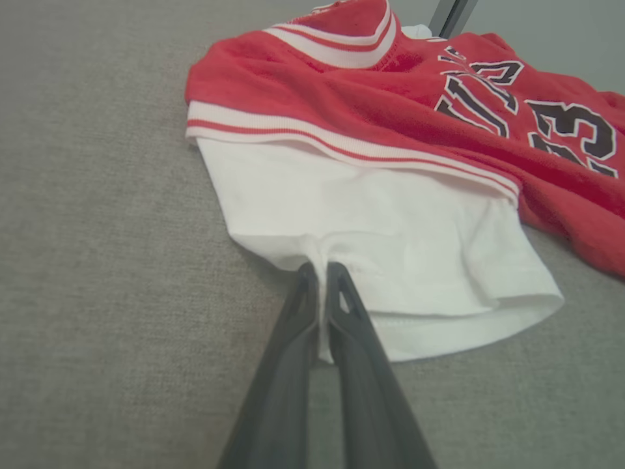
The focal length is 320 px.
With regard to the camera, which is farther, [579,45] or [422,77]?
[579,45]

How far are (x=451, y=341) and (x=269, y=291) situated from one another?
74 mm

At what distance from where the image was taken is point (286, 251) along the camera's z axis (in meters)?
0.121

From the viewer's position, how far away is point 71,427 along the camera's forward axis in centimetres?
8.8

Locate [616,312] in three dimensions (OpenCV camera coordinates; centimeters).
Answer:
(15.3, 3.9, 14.7)

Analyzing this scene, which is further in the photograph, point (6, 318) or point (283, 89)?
point (283, 89)

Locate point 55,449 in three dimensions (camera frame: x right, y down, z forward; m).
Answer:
(-0.071, 0.059, 0.085)

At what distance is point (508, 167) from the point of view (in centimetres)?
16.2

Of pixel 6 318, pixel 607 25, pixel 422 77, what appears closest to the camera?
pixel 6 318

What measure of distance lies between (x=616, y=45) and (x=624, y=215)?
729 mm

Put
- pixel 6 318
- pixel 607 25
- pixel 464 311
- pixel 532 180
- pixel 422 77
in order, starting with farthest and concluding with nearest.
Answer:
pixel 607 25, pixel 422 77, pixel 532 180, pixel 464 311, pixel 6 318

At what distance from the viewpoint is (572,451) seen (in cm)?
11.1

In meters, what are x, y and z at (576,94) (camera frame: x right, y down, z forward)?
(0.240, -0.128, 0.278)

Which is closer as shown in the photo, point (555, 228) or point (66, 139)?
point (66, 139)

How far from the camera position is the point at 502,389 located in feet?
0.384

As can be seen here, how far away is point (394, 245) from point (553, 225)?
3.87 inches

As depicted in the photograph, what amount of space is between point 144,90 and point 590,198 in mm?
247

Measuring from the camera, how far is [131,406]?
0.093 meters

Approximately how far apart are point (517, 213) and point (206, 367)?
15.2 centimetres

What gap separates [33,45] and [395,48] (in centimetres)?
21.2

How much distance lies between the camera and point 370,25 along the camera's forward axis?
0.646 ft

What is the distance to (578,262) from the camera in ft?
0.523

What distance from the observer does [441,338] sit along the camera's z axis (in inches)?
4.77
